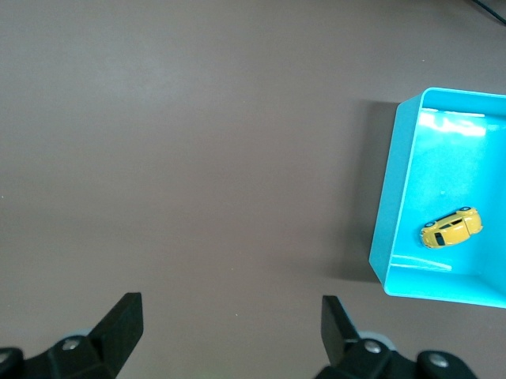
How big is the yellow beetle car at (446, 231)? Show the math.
Physical span ≈ 10.5 cm
Edge pixels: (423, 242), (479, 216)
Apparent span = √((479 - 423)² + (242 - 216)²) = 62 px
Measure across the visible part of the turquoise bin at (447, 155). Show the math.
Physical span ≈ 31.9 cm
Edge pixels: (435, 299), (459, 90)
Apparent span = √((459 - 435)² + (299 - 90)²) = 210 px
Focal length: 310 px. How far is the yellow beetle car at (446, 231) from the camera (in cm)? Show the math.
Distance = focal length × physical span / apparent span = 310 × 10.5 / 62 = 52.5 cm
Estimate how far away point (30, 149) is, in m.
0.55
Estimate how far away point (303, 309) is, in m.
0.59
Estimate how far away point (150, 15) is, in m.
0.51
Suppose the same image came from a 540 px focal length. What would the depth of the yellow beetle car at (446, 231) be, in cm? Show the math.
Distance = focal length × physical span / apparent span = 540 × 10.5 / 62 = 91.5 cm
